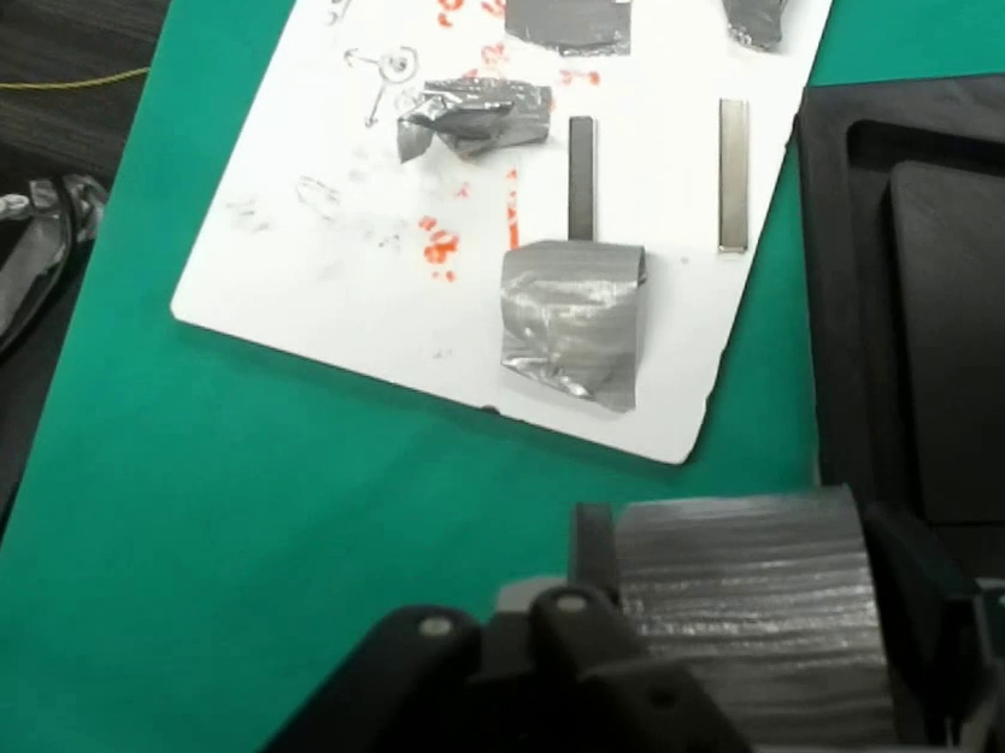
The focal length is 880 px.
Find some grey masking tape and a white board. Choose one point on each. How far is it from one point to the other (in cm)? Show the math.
Grey masking tape: at (574, 281), depth ~ 30.1 cm
White board: at (344, 266), depth ~ 32.9 cm
Difference across the image ~ 8.7 cm
Depth difference = 32.9 - 30.1 = 2.8 cm
Total distance = sqrt(difference across the image**2 + depth difference**2) = sqrt(8.7**2 + 2.8**2) = 9.1 cm
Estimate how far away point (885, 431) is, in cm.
27.8
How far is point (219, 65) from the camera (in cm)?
35.6
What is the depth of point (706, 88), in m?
0.324
